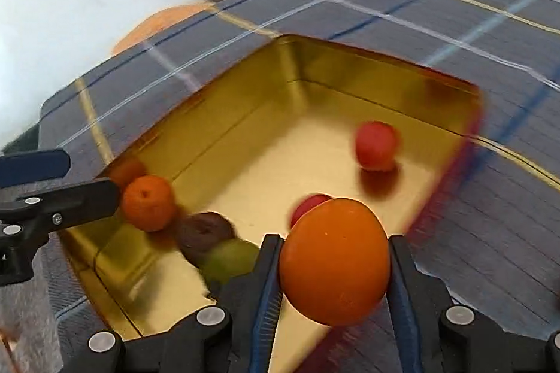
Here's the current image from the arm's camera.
**Can I get the width of the orange fruit at column 333, row 259? Answer in a sentence.**
I'd estimate 31 millimeters.

